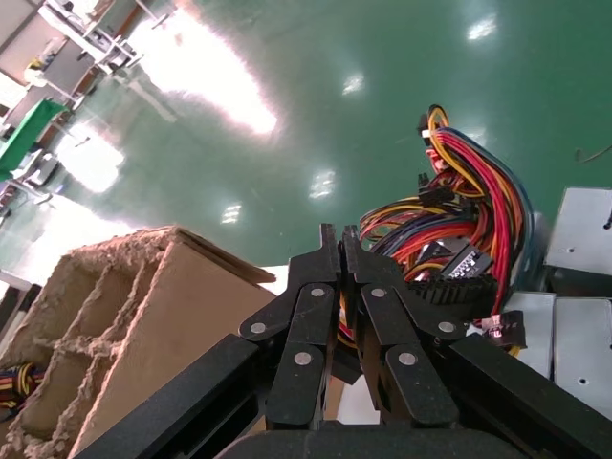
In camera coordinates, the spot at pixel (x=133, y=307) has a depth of 0.39 m.
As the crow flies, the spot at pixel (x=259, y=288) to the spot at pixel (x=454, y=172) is 0.20 m.
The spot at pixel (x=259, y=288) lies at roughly 0.40 m from the camera.
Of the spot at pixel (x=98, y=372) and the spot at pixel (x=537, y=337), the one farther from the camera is the spot at pixel (x=98, y=372).
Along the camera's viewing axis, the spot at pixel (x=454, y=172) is 0.32 m out.
